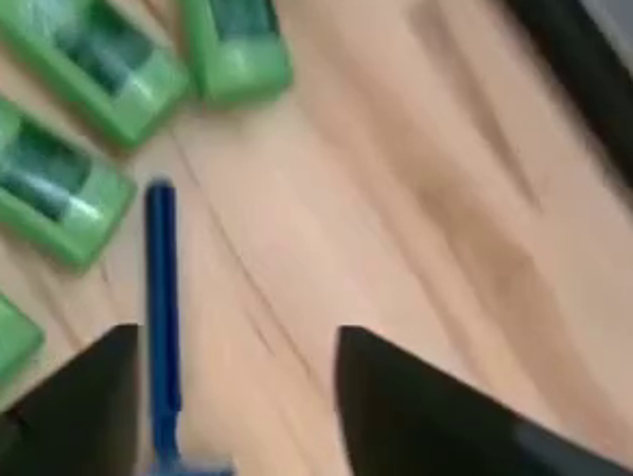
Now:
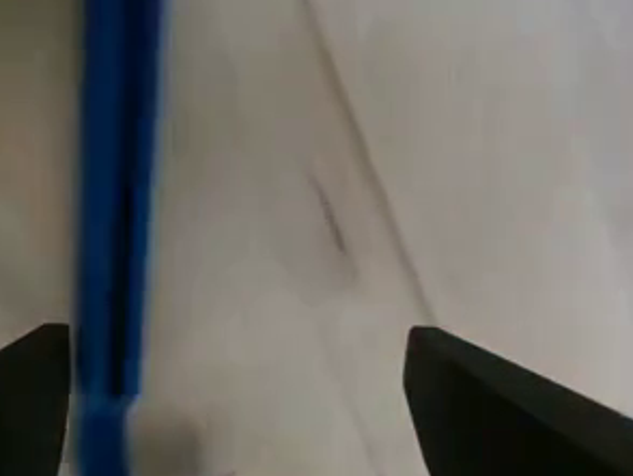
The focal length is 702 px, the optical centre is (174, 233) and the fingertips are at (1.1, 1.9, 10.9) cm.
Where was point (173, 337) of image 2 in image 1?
[194, 377]
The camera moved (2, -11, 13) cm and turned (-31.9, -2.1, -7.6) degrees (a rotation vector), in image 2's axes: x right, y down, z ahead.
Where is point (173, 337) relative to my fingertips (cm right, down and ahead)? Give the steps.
Match in image 1: (194, 377)
Lens distortion: small
With the camera's turn undone = (194, 377) rotated by (31.9, 2.1, 7.6) degrees = (229, -22)
Shift in y = -22 − 337 = -359 px
Pixels from centre = -22 − 233 = -255 px
Depth = (focal length × move down − pixels from centre × move ahead) / shift = (702 × (-11) − (-255) × 13) / (-359) = (-7722 − (-3315)) / (-359) = -4407 / (-359) = 12.3 cm
Right of the camera = (x − centre x) × depth / focal length = (173 − 174) × 12.3 / 702 = 0.0 cm
Down from the camera = (y − centre y) × depth / focal length = (337 − 233) × 12.3 / 702 = 1.8 cm
Offset = (right, down, depth) − fingertips = (0.0, 1.8, 12.3) − (1.1, 1.9, 10.9) = (-1.1, -0.1, 1.4) cm
Would closing now pinch that exact spot? maybe
